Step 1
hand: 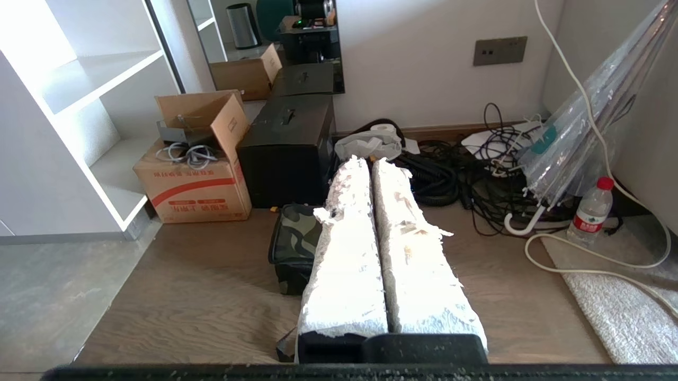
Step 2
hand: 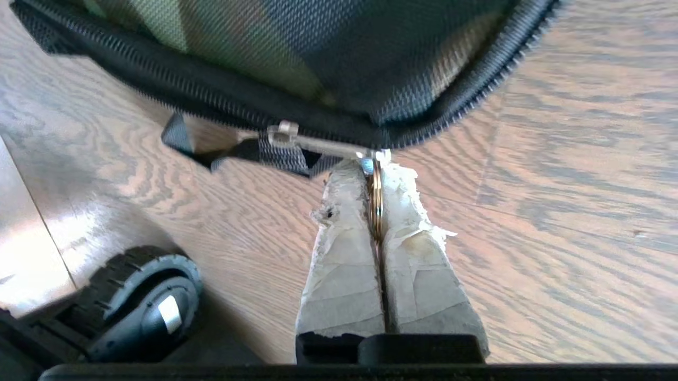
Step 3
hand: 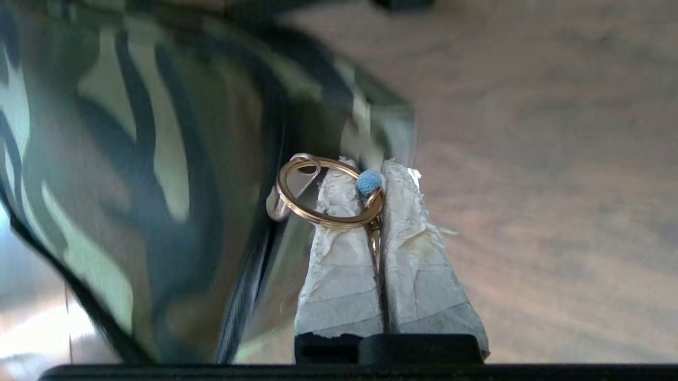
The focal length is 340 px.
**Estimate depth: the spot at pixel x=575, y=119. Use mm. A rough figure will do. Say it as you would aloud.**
Two hundred eleven millimetres.

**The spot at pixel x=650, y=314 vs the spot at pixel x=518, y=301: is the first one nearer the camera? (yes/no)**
Yes.

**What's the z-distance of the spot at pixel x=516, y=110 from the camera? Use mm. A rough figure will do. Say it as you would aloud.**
Two hundred twenty-nine millimetres.

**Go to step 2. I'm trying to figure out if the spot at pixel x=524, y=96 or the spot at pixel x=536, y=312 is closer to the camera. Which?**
The spot at pixel x=524, y=96.

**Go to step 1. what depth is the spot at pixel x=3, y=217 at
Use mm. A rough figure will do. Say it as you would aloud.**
Nine hundred eighty-seven millimetres.

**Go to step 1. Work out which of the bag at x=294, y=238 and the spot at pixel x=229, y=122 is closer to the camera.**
The bag at x=294, y=238.

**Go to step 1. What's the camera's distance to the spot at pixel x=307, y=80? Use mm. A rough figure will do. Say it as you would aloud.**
One thousand three hundred three millimetres.

